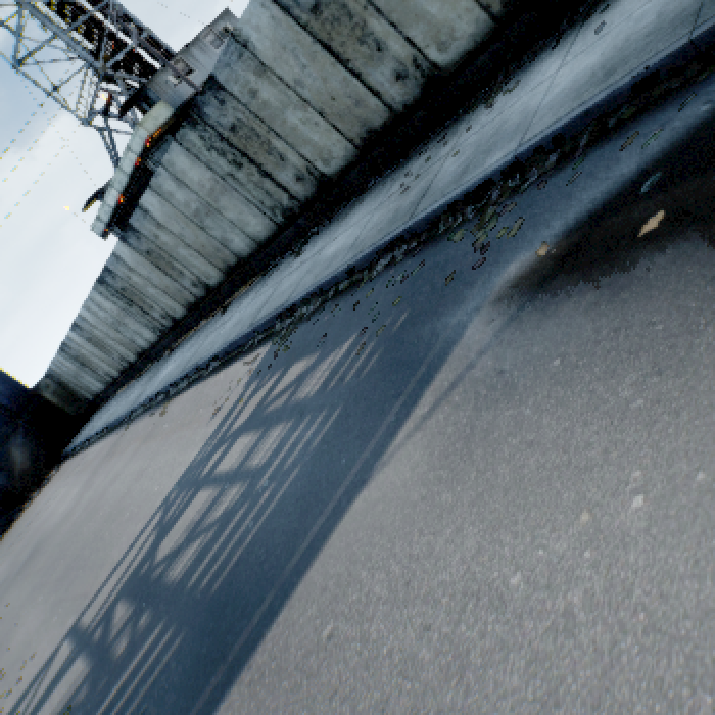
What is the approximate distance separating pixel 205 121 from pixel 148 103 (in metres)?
20.8

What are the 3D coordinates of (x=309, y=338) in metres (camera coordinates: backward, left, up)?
(-8.83, 0.64, 0.30)

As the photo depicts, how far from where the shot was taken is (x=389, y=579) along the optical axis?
3708 mm

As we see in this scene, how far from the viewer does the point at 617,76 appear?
201 inches

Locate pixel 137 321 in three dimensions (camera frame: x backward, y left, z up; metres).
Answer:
(-23.55, 7.79, 1.38)

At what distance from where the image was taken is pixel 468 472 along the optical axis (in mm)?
3706

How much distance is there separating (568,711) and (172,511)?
715 cm

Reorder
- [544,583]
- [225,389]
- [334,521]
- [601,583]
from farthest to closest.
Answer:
[225,389] > [334,521] > [544,583] > [601,583]

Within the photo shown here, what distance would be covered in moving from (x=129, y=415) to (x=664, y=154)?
20258 mm

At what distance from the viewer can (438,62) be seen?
901 cm

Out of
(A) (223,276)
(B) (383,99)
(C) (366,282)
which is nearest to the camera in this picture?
(C) (366,282)

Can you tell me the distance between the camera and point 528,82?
7336 millimetres

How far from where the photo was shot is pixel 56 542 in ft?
52.6

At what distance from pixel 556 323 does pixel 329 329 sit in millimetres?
4580

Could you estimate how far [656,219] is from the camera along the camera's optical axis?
3717 mm

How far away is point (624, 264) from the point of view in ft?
12.2

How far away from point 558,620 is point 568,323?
5.82ft

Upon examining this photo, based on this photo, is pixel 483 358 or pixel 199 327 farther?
pixel 199 327

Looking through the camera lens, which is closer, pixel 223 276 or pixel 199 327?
pixel 223 276

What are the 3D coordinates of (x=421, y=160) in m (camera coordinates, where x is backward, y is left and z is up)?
(-9.44, -0.96, 2.96)

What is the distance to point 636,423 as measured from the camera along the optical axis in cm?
287

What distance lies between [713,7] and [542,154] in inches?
69.7

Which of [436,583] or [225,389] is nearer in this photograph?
[436,583]
